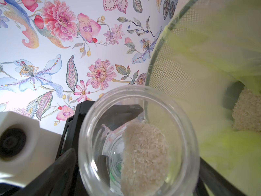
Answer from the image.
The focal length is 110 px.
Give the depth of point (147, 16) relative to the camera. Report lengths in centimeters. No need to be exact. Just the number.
55
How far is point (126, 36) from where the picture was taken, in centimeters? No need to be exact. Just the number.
55
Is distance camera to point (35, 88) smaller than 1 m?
Yes.
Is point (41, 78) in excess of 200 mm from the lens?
Yes.
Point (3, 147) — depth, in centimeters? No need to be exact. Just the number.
7
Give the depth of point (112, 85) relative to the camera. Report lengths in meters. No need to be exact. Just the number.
0.62
